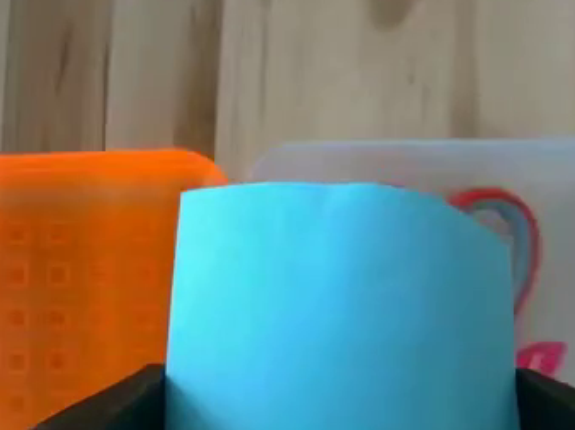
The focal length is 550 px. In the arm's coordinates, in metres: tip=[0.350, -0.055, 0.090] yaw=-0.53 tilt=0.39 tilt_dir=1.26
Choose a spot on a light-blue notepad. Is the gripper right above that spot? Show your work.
Light-blue notepad: pixel (337, 388)
Spot straight below the gripper: (350, 394)
Gap right in the picture: about -0.003 m
Gap up in the picture: about 0.004 m
Picture right, in the arm's axes = (cos(yaw), sin(yaw)) = (cos(-0.53), sin(-0.53)) = (0.863, -0.506)
Picture up, in the arm's axes = (-sin(yaw), cos(yaw)) = (0.506, 0.863)
Move = gap right * picture right + gap up * picture up = -0.003 * (0.863, -0.506) + 0.004 * (0.506, 0.863) = (-0.001, 0.005) m
Goal = tip + move = (0.350, -0.055) + (-0.001, 0.005) = (0.349, -0.050) m
Distance to move = sqrt((-0.001)^2 + 0.005^2) = 0.005 m
Lined up (within 0.02 m)? 0.005 < 0.02, so yes
